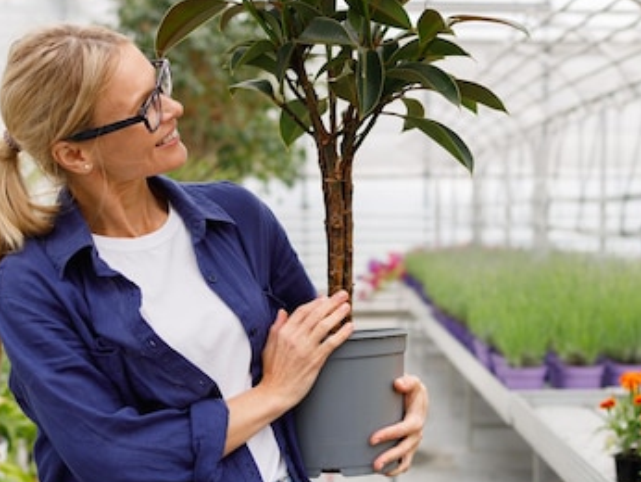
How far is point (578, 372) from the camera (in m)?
4.184
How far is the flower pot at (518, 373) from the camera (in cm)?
420.3
